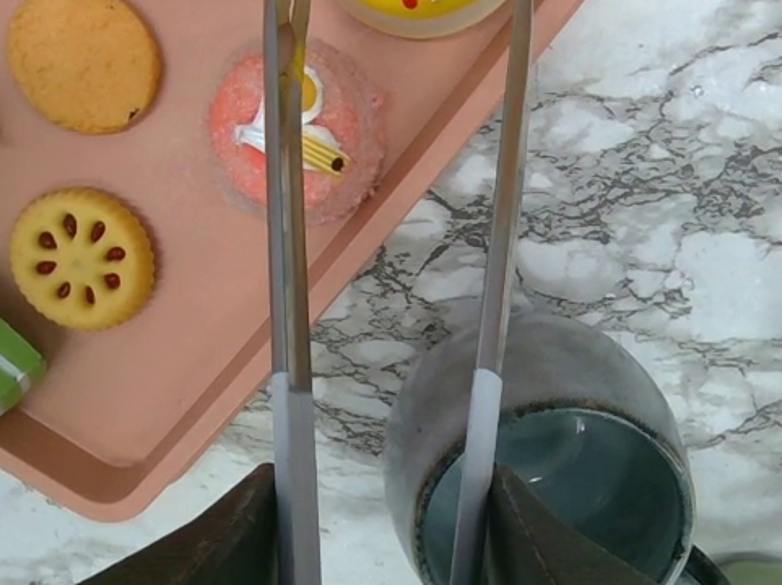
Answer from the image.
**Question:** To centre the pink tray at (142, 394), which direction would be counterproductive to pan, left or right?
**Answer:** right

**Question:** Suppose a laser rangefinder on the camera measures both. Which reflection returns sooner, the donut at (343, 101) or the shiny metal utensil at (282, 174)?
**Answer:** the shiny metal utensil

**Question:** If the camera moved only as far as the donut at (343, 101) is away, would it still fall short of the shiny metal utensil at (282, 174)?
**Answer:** no

